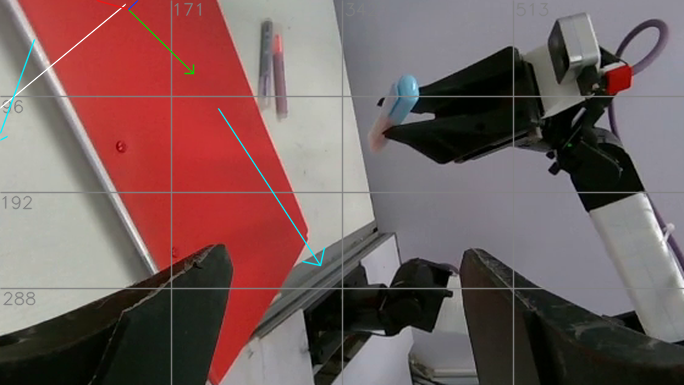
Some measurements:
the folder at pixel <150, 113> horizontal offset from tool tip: left by 15.6 centimetres
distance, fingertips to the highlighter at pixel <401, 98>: 23.8 centimetres
